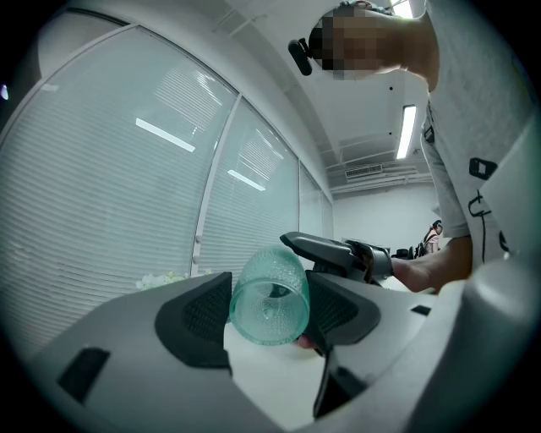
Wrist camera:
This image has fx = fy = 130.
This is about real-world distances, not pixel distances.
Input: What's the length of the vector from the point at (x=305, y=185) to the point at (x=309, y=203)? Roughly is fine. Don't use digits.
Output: twenty-eight centimetres
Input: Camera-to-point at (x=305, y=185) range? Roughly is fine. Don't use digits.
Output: one hundred eighty-two centimetres
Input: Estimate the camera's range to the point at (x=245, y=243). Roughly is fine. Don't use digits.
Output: eighty-two centimetres
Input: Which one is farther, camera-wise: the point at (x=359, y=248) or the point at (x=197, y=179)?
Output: the point at (x=197, y=179)
